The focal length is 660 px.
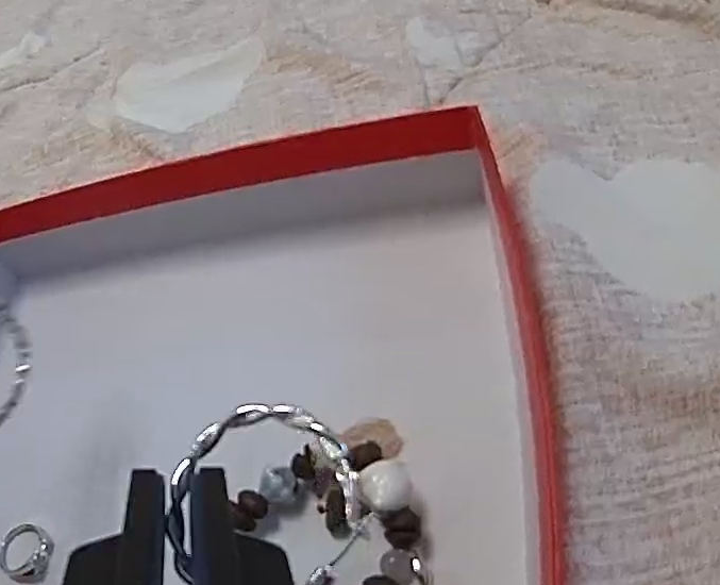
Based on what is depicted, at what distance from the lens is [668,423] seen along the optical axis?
150mm

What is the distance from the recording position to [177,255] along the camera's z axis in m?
0.24

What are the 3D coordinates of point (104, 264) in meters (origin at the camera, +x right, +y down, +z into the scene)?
(-0.099, -0.012, 0.242)

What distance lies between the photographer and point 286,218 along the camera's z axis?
0.743 feet

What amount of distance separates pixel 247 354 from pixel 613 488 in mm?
118

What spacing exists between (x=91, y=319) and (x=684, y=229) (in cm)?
21.0

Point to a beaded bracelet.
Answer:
[356,504]

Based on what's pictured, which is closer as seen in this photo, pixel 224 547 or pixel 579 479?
pixel 224 547

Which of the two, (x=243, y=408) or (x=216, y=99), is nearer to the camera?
(x=243, y=408)

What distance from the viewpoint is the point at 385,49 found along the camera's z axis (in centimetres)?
29.7

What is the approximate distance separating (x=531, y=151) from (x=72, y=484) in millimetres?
192

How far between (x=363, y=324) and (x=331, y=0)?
0.23m

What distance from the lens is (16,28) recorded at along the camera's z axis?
518 millimetres

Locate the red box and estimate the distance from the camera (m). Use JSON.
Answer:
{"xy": [518, 282], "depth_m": 0.162}

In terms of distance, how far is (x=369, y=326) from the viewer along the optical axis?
0.662 feet

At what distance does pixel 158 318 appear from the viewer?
222mm

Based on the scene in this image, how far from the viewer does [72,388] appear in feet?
0.69

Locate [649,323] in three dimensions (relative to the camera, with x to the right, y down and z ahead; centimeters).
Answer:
(8.1, 0.8, 16.9)

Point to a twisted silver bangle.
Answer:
[268, 413]
